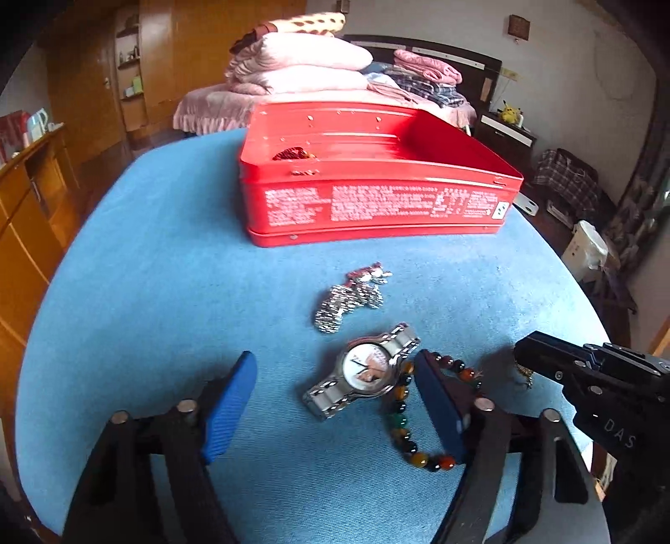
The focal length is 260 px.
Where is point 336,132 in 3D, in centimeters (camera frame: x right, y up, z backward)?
(0.2, 22.2, -32.9)

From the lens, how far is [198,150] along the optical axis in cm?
31.9

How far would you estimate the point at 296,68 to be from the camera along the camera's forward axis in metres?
0.832

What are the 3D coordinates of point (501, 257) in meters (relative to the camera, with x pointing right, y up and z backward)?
(0.155, 0.025, -0.202)

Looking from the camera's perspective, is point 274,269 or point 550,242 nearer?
point 274,269

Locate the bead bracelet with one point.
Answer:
[404, 423]

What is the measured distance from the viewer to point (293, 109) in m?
0.288

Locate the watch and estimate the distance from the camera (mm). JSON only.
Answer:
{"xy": [369, 370], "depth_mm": 118}

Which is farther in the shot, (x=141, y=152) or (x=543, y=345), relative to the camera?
(x=141, y=152)

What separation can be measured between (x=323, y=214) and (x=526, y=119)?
99.03 inches

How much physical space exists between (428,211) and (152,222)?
10.11 inches

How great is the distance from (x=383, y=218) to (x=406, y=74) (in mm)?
1859

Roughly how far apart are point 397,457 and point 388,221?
15.9cm

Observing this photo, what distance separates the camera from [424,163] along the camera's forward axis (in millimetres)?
155

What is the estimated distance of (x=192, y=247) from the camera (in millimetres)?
185

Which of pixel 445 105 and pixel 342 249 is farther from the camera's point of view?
pixel 445 105

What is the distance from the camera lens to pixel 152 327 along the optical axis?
0.136 metres

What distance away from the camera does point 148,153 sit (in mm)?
335

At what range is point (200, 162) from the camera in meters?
0.288
